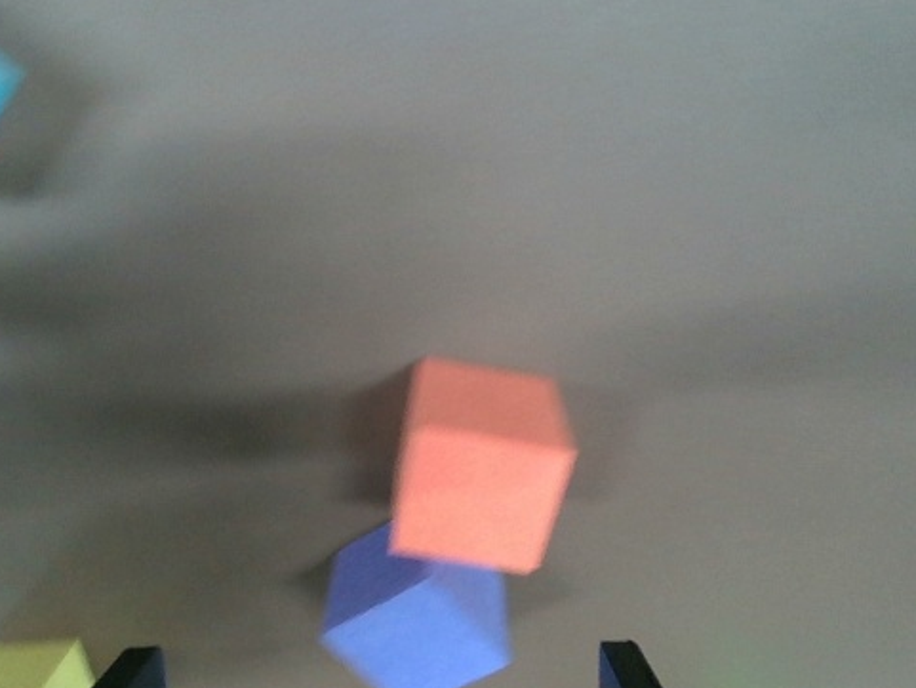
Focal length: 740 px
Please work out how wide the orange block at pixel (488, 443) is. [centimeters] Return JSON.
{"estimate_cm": 6.3}
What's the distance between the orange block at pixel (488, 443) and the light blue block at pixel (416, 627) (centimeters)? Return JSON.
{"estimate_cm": 9.8}
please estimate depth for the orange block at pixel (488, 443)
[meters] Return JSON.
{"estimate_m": 0.270}
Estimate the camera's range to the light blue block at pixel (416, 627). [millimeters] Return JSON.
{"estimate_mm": 316}
